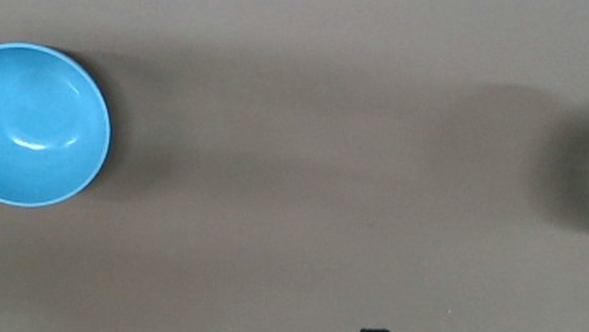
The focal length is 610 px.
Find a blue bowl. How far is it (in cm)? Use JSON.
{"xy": [22, 119], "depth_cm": 52.5}
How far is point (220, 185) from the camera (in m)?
0.558
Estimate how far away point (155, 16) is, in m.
0.515
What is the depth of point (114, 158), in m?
0.547
